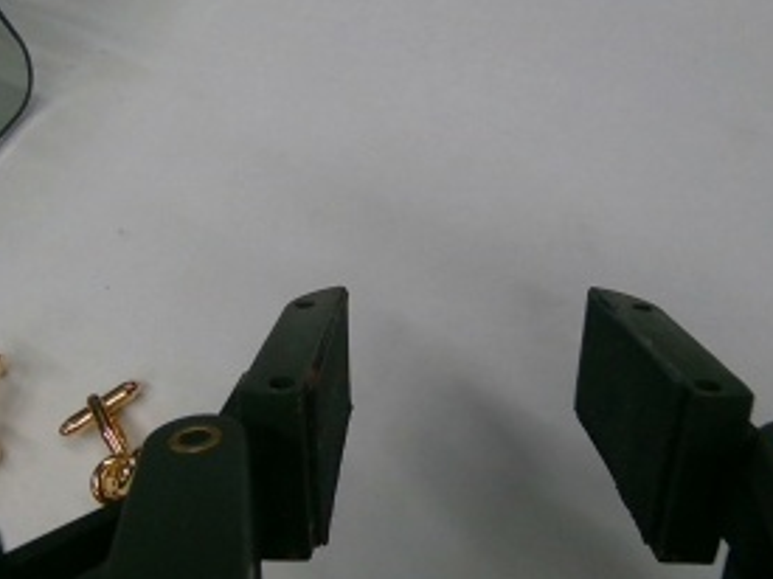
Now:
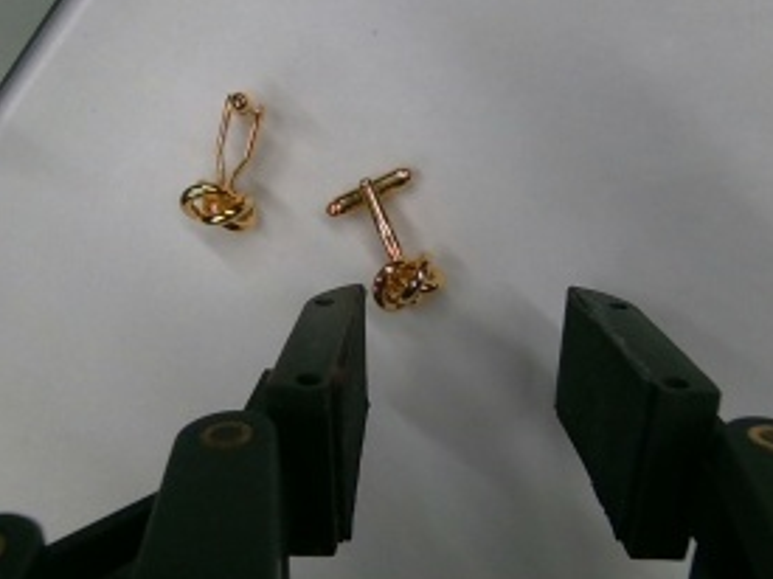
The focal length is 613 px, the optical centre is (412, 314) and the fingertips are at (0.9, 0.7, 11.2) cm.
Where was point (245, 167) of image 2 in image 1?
out of view
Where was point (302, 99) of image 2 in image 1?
[46, 349]
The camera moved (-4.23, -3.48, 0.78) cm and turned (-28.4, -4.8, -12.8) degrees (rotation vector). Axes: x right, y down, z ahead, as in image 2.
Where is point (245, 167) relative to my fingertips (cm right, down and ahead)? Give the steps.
Match in image 1: out of view, so can't triangulate
Estimated depth: about 12.1 cm
Right of the camera = (x - centre x) * depth / focal length = (245 - 412) * 12.1 / 613 = -3.3 cm
Down from the camera = (y - centre y) * depth / focal length = (167 - 314) * 12.1 / 613 = -2.9 cm
Offset = (right, down, depth) - fingertips = (-3.3, -2.9, 12.1) - (0.9, 0.7, 11.2) = (-4.2, -3.6, 0.9) cm
Between the fingers? no
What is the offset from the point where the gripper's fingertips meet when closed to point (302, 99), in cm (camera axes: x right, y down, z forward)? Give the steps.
Match in image 1: (46, 349)
Lens distortion: small
With the camera's turn undone = (46, 349) rotated by (28.4, 4.8, 12.8) degrees = (107, -54)
Parallax in x = 107 - 302 = -195 px
Pixels from centre = 107 - 412 = -305 px
Depth = (focal length * move right - pixels from centre * move ahead) / parallax = (613 * (-4.23) - (-305) * 0.78) / (-195) = (-2592.99 - (-237.9)) / (-195) = -2355.09 / (-195) = 12.1 cm
Right of the camera = (x - centre x) * depth / focal length = (302 - 412) * 12.1 / 613 = -2.2 cm
Down from the camera = (y - centre y) * depth / focal length = (99 - 314) * 12.1 / 613 = -4.2 cm
Offset = (right, down, depth) - fingertips = (-2.2, -4.2, 12.1) - (0.9, 0.7, 11.2) = (-3.1, -4.9, 0.9) cm
Between the fingers? no
